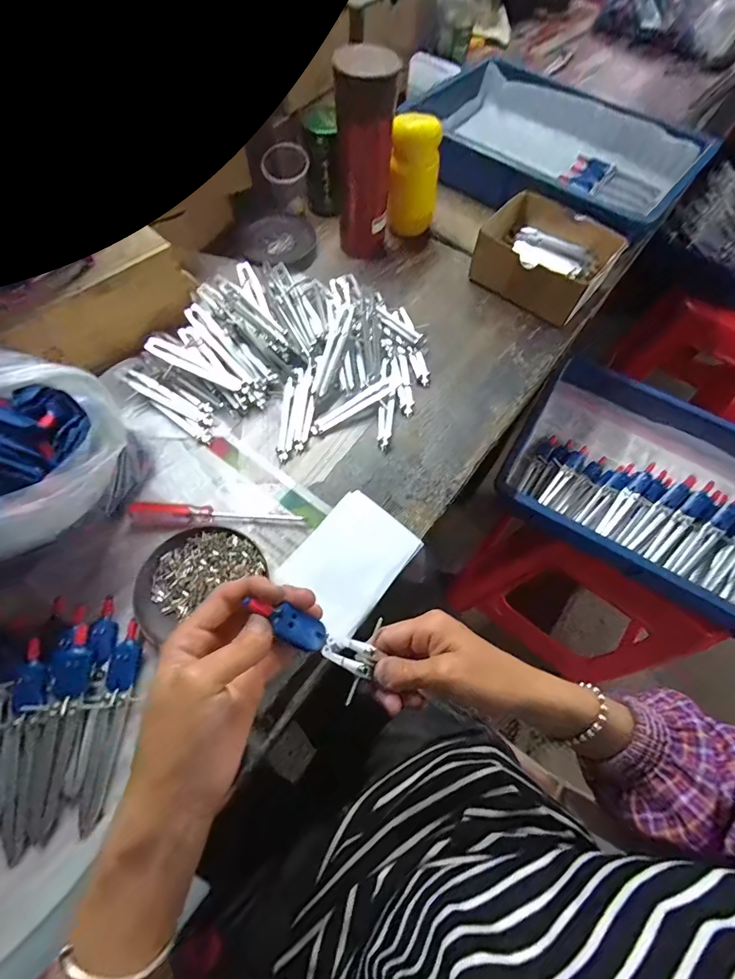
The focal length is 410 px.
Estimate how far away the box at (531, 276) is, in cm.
56.8
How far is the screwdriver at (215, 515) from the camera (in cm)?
42.3
